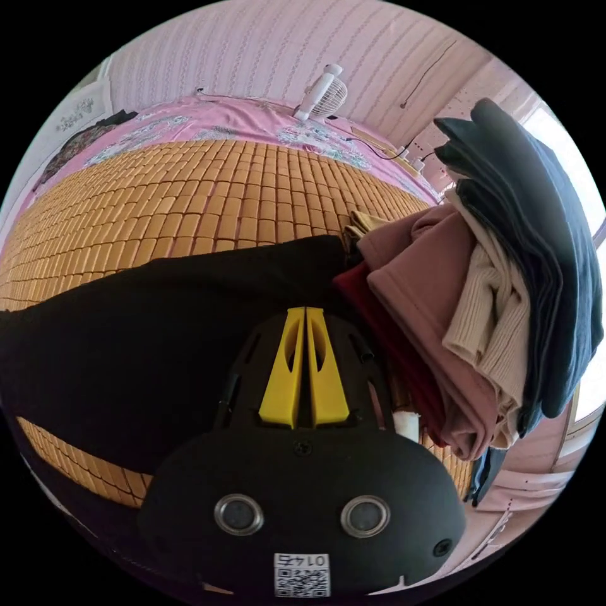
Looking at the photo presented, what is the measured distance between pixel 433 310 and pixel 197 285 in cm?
19.8

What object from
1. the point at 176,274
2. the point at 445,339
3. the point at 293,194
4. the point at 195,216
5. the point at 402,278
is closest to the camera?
the point at 445,339

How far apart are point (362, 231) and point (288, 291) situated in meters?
0.165

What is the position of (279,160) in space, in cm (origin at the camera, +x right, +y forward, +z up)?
(-5.0, 29.5, 31.1)

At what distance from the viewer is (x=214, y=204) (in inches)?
8.04

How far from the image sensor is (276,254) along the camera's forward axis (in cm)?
19.7

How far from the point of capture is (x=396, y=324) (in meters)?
0.144

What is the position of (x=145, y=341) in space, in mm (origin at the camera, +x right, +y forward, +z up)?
(-144, 121, -30)

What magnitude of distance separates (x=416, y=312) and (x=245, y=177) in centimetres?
31.6

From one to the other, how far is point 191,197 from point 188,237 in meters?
0.084

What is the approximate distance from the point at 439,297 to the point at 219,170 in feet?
1.196

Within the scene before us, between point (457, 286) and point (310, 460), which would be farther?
point (457, 286)

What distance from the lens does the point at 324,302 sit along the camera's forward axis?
0.192m

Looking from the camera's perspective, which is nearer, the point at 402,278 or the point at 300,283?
the point at 402,278

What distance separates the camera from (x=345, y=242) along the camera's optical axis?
24.9 cm

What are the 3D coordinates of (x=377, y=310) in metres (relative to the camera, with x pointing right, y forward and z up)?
(0.067, 0.153, -0.001)

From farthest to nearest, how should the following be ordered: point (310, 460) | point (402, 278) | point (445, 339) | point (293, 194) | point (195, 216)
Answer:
point (293, 194), point (195, 216), point (402, 278), point (445, 339), point (310, 460)

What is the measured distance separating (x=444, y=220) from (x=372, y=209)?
247 mm

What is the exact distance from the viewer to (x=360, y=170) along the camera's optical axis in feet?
1.299

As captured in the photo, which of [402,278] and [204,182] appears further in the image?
[204,182]

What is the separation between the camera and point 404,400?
0.180 metres

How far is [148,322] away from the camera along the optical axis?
0.127 metres

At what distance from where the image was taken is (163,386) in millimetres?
116
